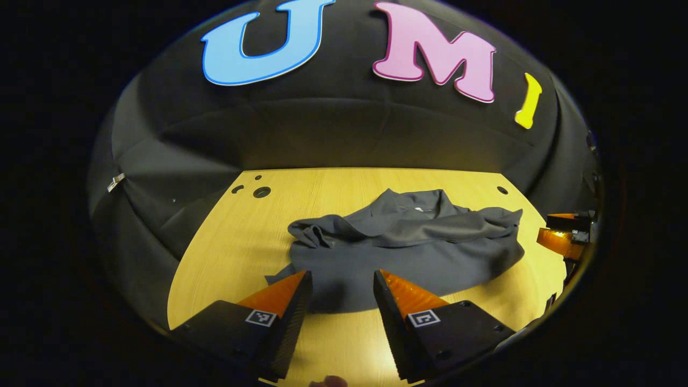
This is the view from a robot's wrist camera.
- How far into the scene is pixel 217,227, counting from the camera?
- About 0.346 meters.
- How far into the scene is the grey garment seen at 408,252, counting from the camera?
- About 0.293 meters.
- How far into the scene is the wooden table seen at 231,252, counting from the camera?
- About 0.293 meters.
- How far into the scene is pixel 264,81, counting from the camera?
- About 0.235 meters.
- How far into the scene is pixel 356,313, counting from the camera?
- About 0.204 meters.
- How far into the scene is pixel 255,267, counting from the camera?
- About 0.273 meters.
